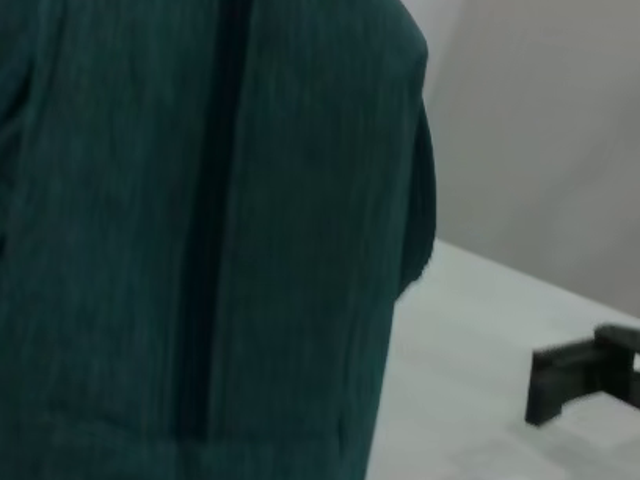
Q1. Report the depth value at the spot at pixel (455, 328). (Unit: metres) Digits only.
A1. 0.62

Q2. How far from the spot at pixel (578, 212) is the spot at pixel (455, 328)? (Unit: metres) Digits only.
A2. 1.07

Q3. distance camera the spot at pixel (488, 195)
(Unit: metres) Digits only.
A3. 1.65

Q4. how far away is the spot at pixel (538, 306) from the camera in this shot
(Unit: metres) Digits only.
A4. 0.75

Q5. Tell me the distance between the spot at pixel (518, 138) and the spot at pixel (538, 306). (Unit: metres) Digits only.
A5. 0.91

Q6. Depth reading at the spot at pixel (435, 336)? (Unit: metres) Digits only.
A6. 0.60

